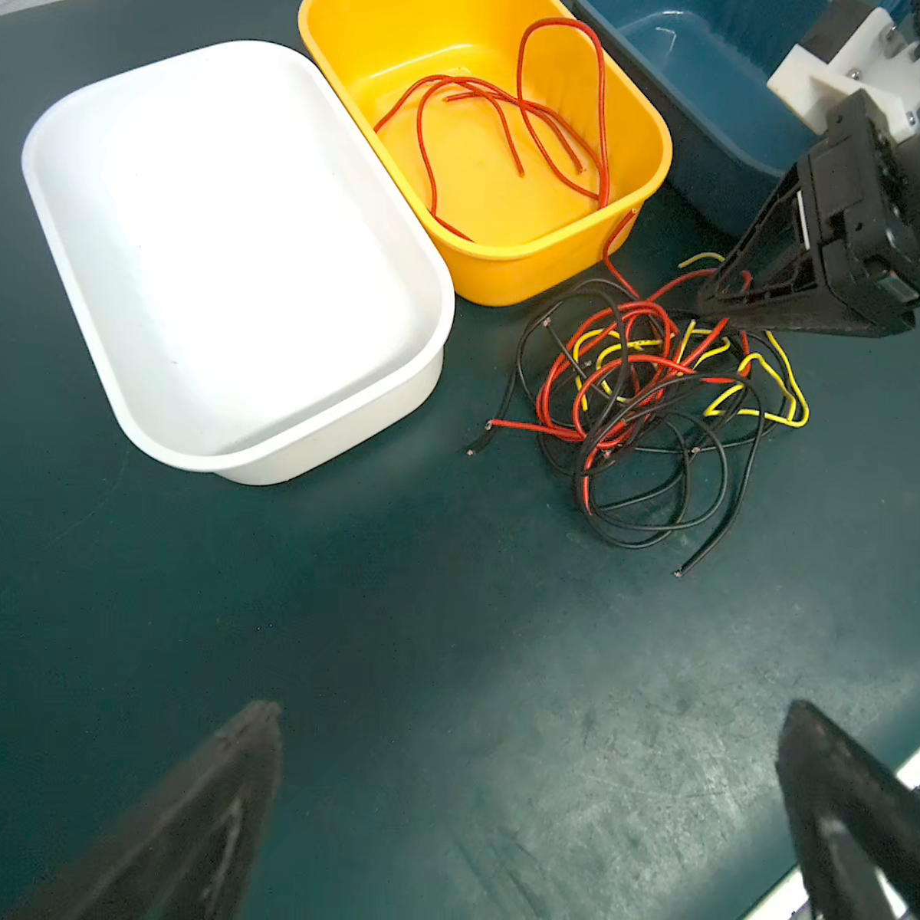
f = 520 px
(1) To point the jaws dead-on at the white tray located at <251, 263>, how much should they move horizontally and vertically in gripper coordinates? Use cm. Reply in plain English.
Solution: The sideways and vertical offset from the gripper's axis to the white tray located at <251, 263> is 17.3 centimeters left and 3.6 centimeters up.
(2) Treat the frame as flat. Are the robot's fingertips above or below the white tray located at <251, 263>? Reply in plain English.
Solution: The robot's fingertips appear below the white tray located at <251, 263> in the frame.
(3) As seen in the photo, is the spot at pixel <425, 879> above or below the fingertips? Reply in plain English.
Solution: In the photo, the spot at pixel <425, 879> is below the fingertips.
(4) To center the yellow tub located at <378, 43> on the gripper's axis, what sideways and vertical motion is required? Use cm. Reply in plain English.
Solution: To line the gripper up with the yellow tub located at <378, 43> in its own frame, it should move 10.2 centimeters left and 16.5 centimeters up.
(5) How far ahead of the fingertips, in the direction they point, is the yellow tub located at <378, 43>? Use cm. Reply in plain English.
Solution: The remaining forward travel before the fingers are even with the yellow tub located at <378, 43> is 40.1 centimeters.
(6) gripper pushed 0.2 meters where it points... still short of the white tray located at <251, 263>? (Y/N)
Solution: Y
